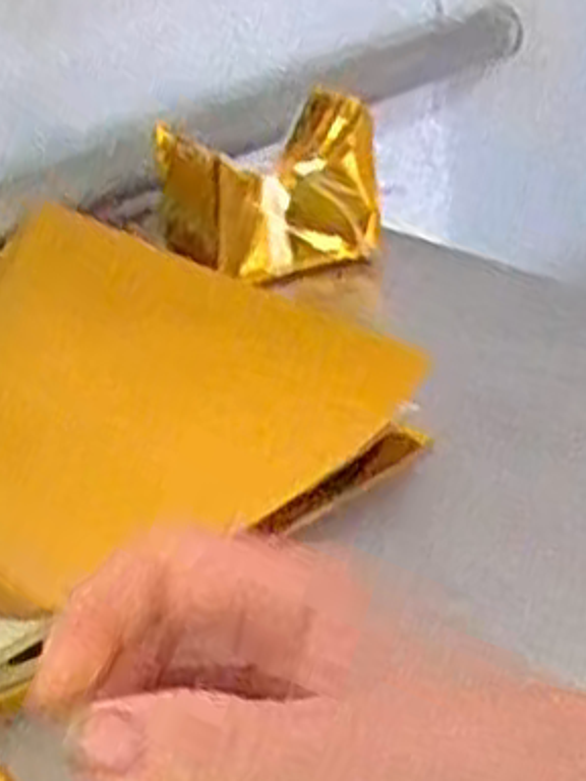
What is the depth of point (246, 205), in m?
0.65
